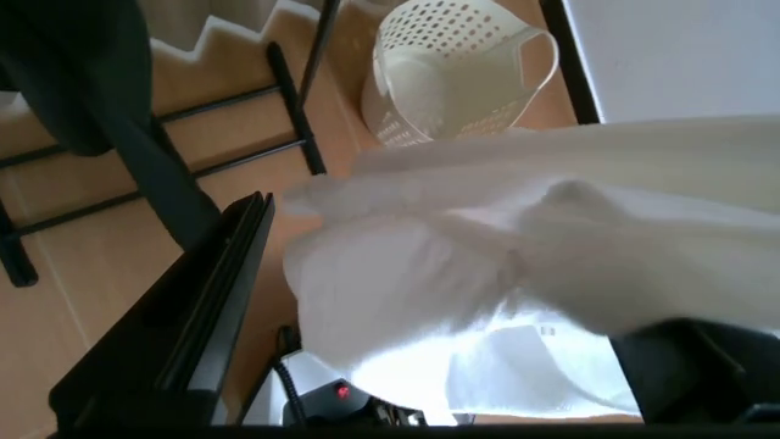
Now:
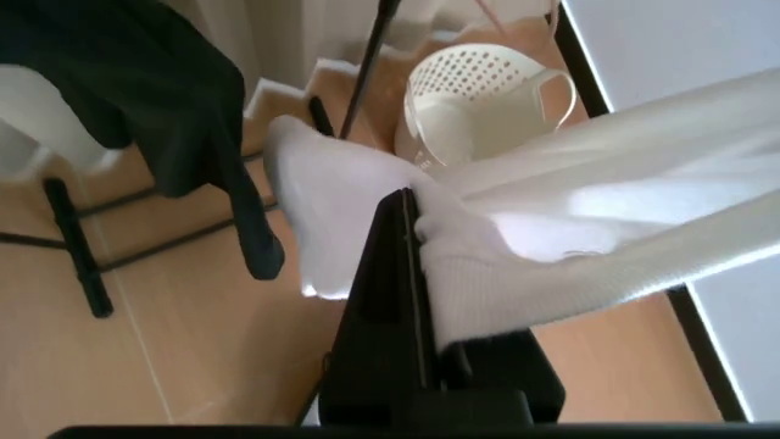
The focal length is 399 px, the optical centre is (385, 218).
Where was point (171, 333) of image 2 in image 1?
[108, 303]
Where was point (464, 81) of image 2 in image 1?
[440, 35]
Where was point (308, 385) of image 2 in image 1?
[262, 360]
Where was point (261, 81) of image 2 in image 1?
[210, 19]
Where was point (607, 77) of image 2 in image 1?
[588, 41]
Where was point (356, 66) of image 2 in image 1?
[321, 10]
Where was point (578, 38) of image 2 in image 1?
[562, 0]
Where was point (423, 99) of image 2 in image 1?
[394, 53]
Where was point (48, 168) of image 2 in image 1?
out of view
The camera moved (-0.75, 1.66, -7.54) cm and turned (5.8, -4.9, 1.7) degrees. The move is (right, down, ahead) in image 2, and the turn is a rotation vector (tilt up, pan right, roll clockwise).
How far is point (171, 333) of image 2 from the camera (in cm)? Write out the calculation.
Same point in image 1: (108, 303)
Lens distortion: small
With the camera's turn undone = (108, 303) rotated by (-5.8, 4.9, -1.7) degrees = (152, 348)
Disparity in x = 152 − 171 = -19 px
Pixels from centre = 152 − 385 = -233 px
Depth = (focal length × move right − pixels from centre × move ahead) / disparity = (399 × (-0.75) − (-233) × (-7.54)) / (-19) = (-299.25 − 1756.82) / (-19) = -2056.07 / (-19) = 108.2 cm
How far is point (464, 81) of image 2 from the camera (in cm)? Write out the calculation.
Same point in image 1: (440, 35)
Lens distortion: small
With the camera's turn undone = (440, 35) rotated by (-5.8, 4.9, -1.7) degrees = (468, 78)
Disparity in x = 468 − 464 = 4 px, too small to triangulate
Depth by eye ≈ 120.1 cm
